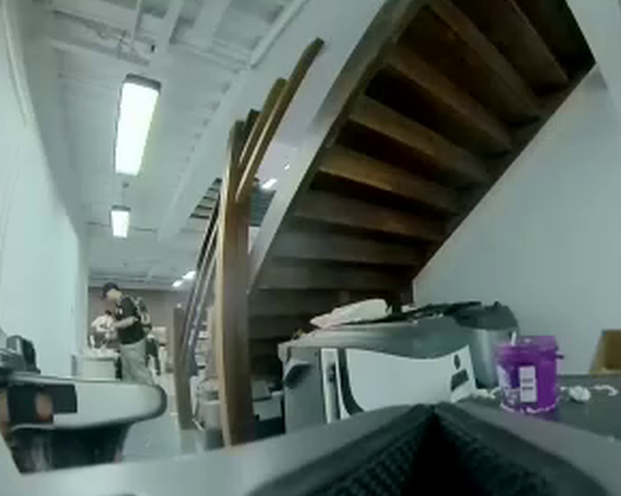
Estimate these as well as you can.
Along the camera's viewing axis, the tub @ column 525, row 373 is 577 millimeters out.
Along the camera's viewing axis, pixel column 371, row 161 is 1627 millimeters out.
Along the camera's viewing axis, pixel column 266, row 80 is 1722 millimeters out.
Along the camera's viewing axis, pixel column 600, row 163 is 1279 millimeters out.
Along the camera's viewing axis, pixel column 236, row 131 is 2120 millimeters out.
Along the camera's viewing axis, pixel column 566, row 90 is 1408 millimeters out.
